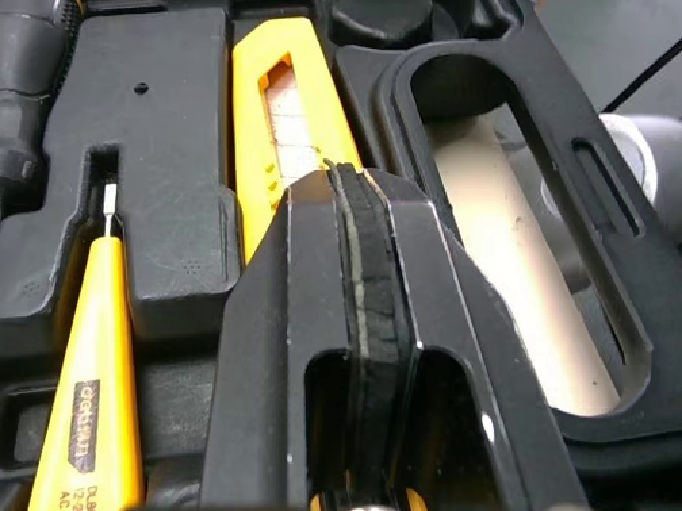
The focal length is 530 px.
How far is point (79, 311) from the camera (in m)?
0.10
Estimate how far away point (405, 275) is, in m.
0.06
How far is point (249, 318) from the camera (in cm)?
6.0
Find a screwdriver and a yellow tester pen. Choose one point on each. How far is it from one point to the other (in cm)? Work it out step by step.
Screwdriver: pixel (29, 16), depth ≈ 13.4 cm
Yellow tester pen: pixel (290, 125), depth ≈ 12.5 cm
Offset in the image plane ≈ 7.3 cm
Depth offset = 13.4 - 12.5 = 0.9 cm
Total distance = sqrt(offset in the image plane^2 + depth offset^2) = sqrt(7.3^2 + 0.9^2) = 7.4 cm
